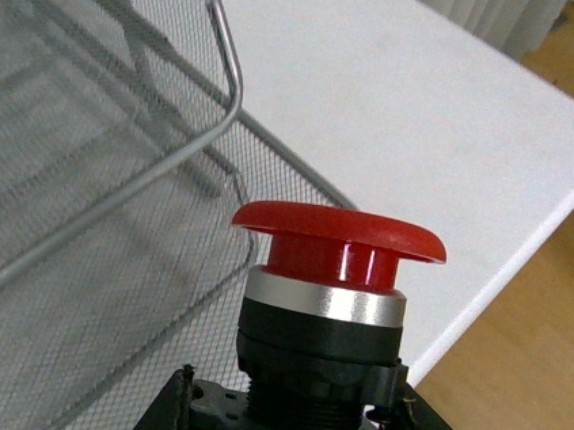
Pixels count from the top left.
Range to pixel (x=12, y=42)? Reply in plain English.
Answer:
The distance between the lens and pixel (x=12, y=42) is 40.9 cm.
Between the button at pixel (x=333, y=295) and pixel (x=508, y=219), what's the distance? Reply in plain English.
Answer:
Pixel (x=508, y=219) lies at a distance from the button at pixel (x=333, y=295) of about 37.3 cm.
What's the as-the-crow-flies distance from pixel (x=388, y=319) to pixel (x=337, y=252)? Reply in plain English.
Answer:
Between pixel (x=388, y=319) and pixel (x=337, y=252), the distance is 1.4 cm.
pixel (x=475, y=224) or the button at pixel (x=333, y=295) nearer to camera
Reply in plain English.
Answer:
Between pixel (x=475, y=224) and the button at pixel (x=333, y=295), the one that comes first in depth is the button at pixel (x=333, y=295).
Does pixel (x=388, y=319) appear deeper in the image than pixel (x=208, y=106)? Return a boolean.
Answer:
false
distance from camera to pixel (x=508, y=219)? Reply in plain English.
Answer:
The camera depth at pixel (x=508, y=219) is 42.4 cm.
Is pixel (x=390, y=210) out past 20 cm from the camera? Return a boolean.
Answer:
true
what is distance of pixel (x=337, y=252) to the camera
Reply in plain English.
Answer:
The estimated depth of pixel (x=337, y=252) from the camera is 8.7 cm.
